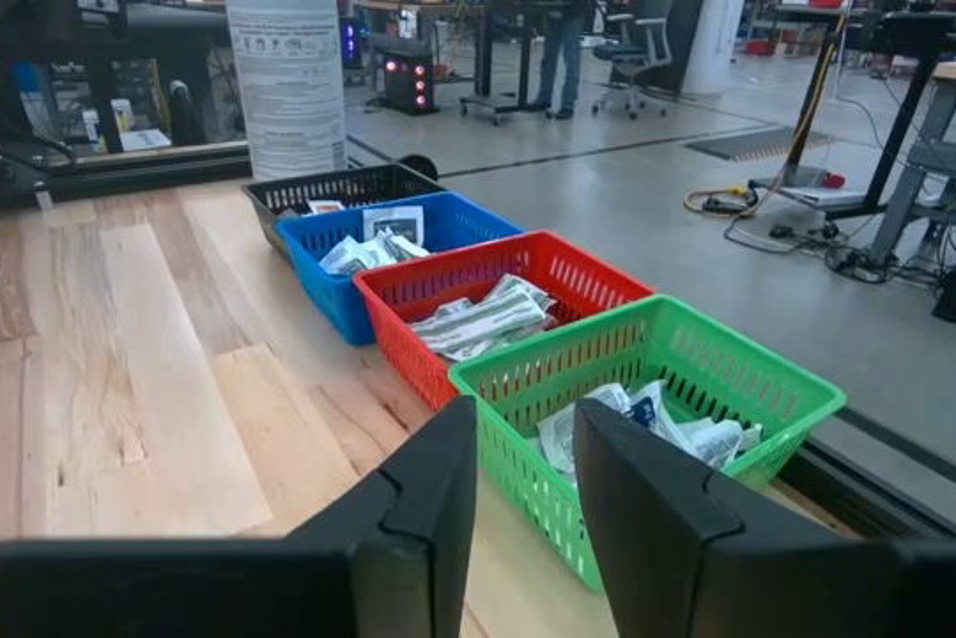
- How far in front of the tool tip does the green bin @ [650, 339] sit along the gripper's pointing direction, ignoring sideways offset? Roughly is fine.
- Roughly 22 centimeters.
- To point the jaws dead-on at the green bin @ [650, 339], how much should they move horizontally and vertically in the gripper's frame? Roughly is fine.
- Right: 9 centimeters; down: 7 centimeters.
